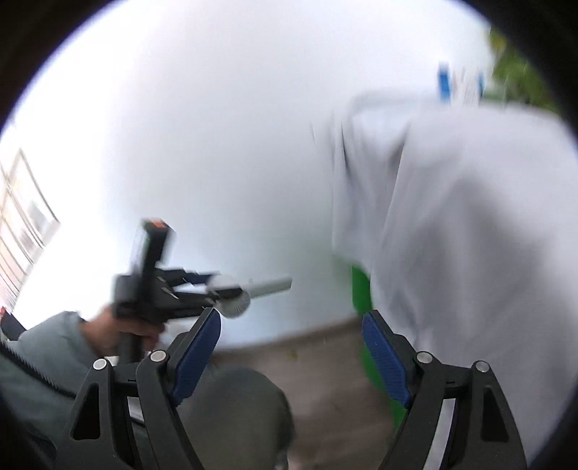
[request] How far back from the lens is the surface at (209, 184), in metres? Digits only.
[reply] 0.49
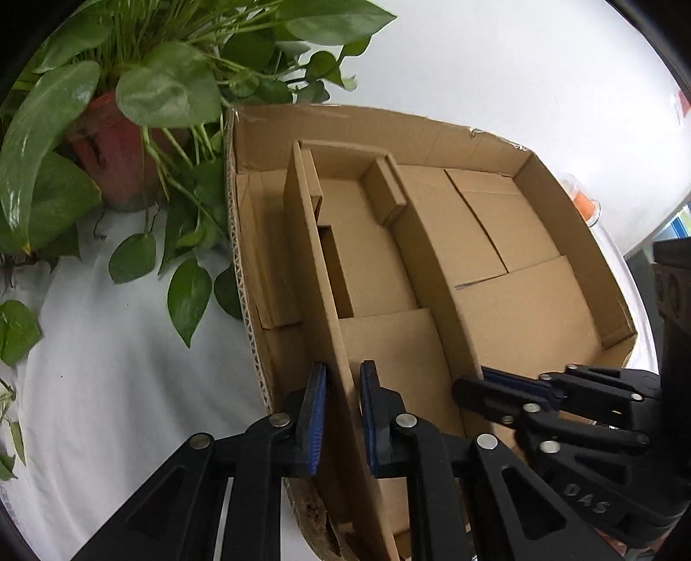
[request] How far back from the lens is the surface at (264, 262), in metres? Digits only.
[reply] 0.17
